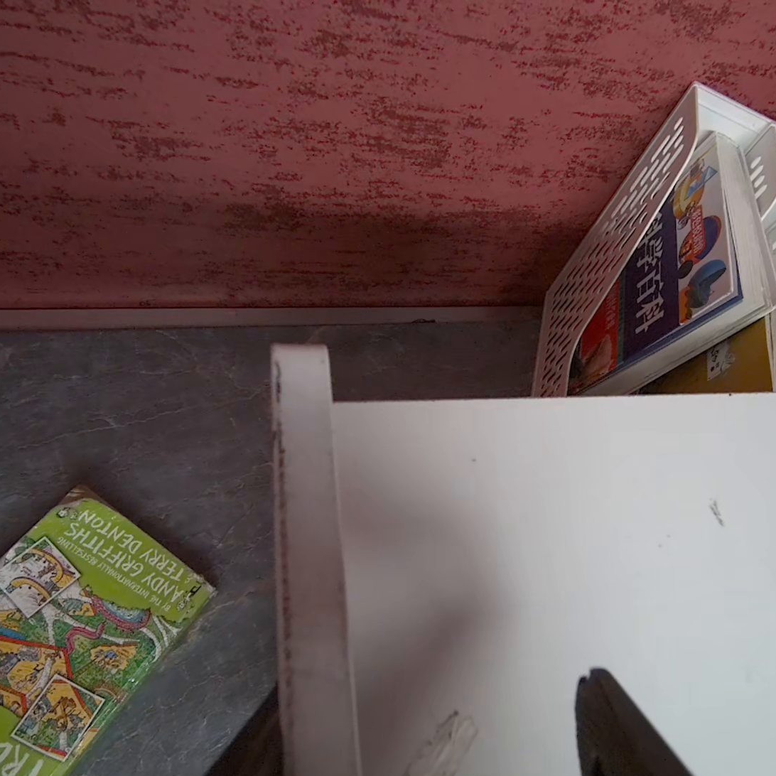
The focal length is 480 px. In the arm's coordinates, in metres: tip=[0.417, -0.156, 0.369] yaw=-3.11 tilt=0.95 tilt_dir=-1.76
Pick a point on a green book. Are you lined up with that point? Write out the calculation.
Green book: pixel (11, 665)
Going straight down, the gripper lands at: (434, 692)
Gap right in the picture: about -0.215 m
Gap up in the picture: about 0.009 m
Picture right, in the arm's axes = (cos(yaw), sin(yaw)) = (cos(-3.11), sin(-3.11)) = (-1.000, -0.032)
Picture up, in the arm's axes = (-sin(yaw), cos(yaw)) = (0.032, -1.000)
Move = gap right * picture right + gap up * picture up = -0.215 * (-1.000, -0.032) + 0.009 * (0.032, -1.000) = (0.215, -0.002) m
Goal = tip + move = (0.417, -0.156) + (0.215, -0.002) = (0.632, -0.158) m
Distance to move = sqrt(0.215^2 + (-0.002)^2) = 0.215 m
Lined up (within 0.02 m)? 0.215 >= 0.02, so no
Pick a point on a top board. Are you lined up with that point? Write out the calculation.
Top board: pixel (730, 591)
Going straight down, the gripper lands at: (434, 692)
Gap right in the picture: about 0.088 m
Gap up in the picture: about 0.022 m
Picture right, in the arm's axes = (cos(yaw), sin(yaw)) = (cos(-3.11), sin(-3.11)) = (-1.000, -0.032)
Picture up, in the arm's axes = (-sin(yaw), cos(yaw)) = (0.032, -1.000)
Move = gap right * picture right + gap up * picture up = 0.088 * (-1.000, -0.032) + 0.022 * (0.032, -1.000) = (-0.087, -0.025) m
Goal = tip + move = (0.417, -0.156) + (-0.087, -0.025) = (0.330, -0.181) m
Distance to move = sqrt((-0.087)^2 + (-0.025)^2) = 0.091 m
Lined up (within 0.02 m)? 0.091 >= 0.02, so no
